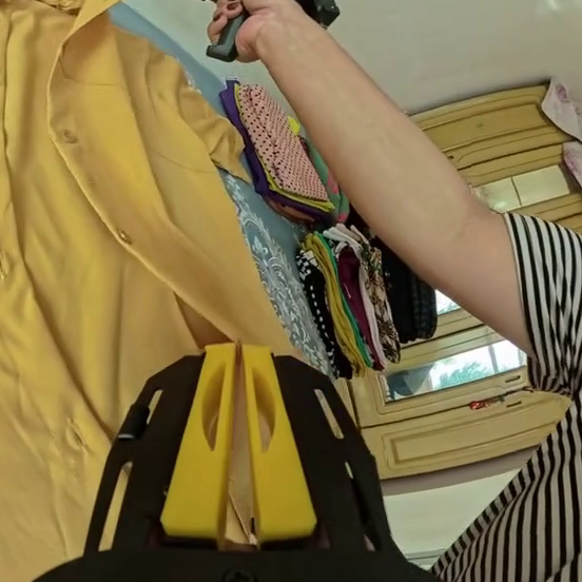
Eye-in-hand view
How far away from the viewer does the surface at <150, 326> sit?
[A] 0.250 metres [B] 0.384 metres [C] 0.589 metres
A
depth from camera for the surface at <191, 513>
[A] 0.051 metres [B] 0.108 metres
A
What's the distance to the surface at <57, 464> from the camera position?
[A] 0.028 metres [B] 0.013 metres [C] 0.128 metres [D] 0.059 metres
C
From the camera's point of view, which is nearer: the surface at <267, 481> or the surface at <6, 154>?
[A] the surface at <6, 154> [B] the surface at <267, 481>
B
